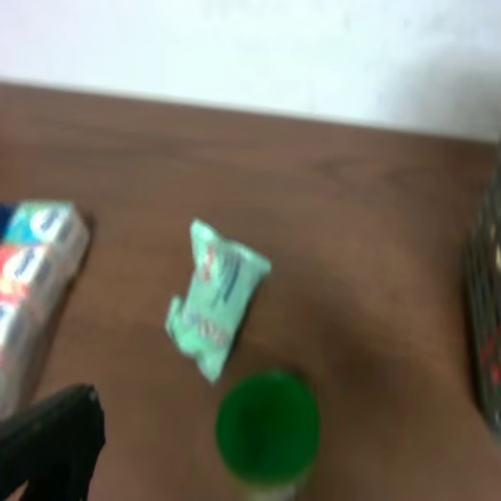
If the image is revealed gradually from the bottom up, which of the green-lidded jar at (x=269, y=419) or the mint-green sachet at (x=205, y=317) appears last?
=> the mint-green sachet
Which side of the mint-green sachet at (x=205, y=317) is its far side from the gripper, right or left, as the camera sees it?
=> left
